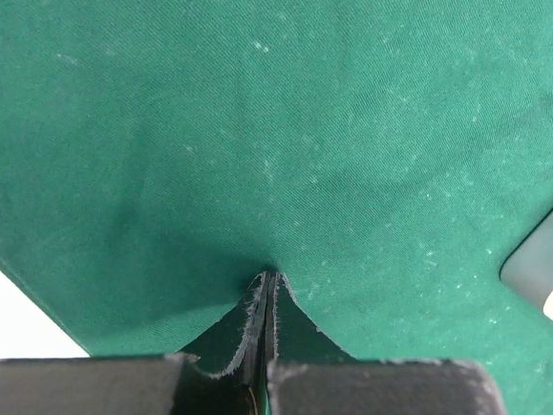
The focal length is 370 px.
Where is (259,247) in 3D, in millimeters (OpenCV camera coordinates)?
(-6, 15, 138)

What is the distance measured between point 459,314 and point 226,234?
150 mm

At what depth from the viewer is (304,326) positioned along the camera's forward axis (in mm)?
90

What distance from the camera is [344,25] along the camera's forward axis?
0.110m

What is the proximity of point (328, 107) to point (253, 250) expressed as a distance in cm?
5.7

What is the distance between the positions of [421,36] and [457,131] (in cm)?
4.1

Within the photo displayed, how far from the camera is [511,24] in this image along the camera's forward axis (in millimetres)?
127

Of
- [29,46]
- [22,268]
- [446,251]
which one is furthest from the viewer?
[446,251]

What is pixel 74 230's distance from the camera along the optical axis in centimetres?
11.3

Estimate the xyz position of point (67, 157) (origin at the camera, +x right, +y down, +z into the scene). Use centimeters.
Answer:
(-5.7, -1.4, 10.3)

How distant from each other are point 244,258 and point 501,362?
0.225 m

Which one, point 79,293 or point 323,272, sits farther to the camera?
point 323,272

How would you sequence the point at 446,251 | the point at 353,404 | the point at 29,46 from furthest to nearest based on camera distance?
the point at 446,251 → the point at 29,46 → the point at 353,404

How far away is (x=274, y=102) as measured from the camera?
114 millimetres

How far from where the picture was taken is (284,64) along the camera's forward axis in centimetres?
11.0

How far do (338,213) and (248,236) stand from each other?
3.6 centimetres

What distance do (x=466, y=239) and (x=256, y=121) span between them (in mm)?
121

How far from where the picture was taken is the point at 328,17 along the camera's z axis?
0.353 feet

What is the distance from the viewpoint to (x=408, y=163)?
0.141 meters

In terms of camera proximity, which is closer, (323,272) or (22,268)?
(22,268)

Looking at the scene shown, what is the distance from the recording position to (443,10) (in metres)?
0.117

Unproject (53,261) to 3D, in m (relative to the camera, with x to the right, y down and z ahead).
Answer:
(-0.068, 0.016, 0.115)
